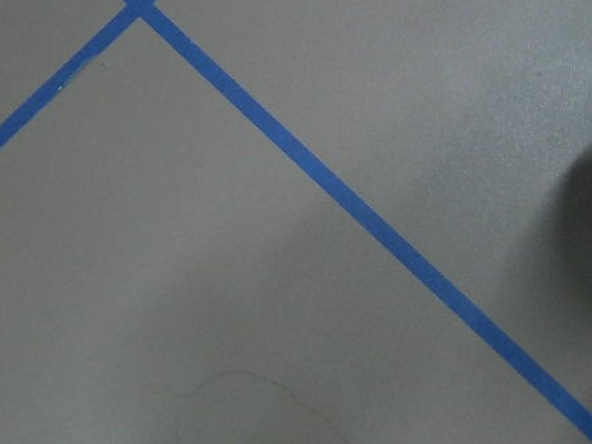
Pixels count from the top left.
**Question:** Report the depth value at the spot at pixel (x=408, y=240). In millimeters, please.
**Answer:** 319 mm

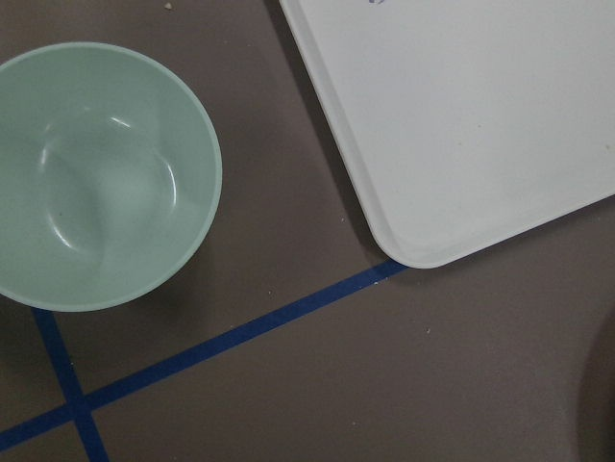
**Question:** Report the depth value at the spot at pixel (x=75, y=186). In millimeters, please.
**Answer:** 255 mm

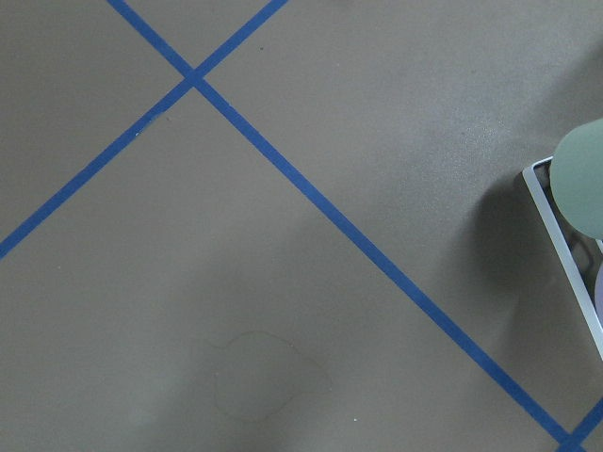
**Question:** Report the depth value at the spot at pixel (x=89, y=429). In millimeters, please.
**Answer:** 312 mm

